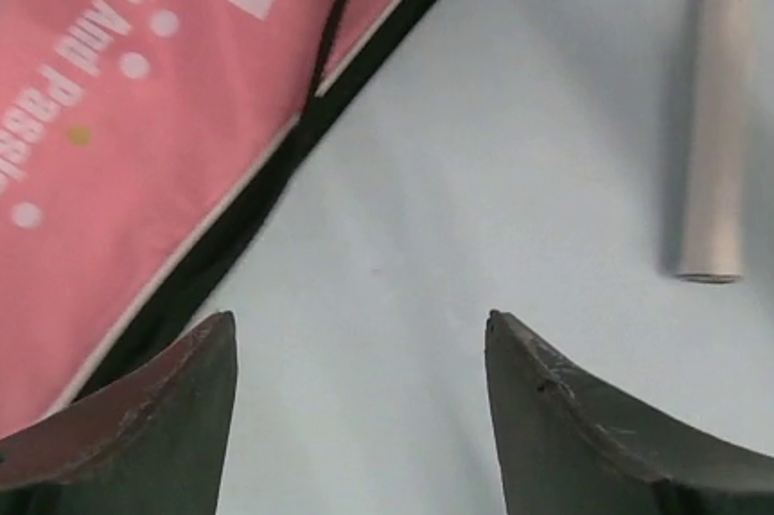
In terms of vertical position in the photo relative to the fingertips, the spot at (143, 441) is further down.
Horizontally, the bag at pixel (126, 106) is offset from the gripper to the left.
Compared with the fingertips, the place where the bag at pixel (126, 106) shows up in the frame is higher.
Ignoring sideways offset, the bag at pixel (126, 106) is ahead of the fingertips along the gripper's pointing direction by 15 cm.
